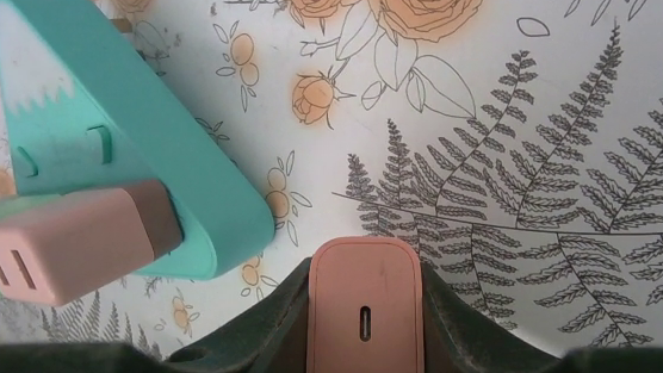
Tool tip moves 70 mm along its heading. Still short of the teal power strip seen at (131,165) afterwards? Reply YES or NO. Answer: NO
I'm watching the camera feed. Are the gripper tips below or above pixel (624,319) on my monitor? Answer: Above
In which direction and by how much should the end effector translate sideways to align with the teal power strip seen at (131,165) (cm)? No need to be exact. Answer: Left: 8 cm
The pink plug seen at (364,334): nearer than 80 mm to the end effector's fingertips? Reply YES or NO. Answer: YES
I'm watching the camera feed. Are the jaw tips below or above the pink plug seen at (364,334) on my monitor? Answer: Above
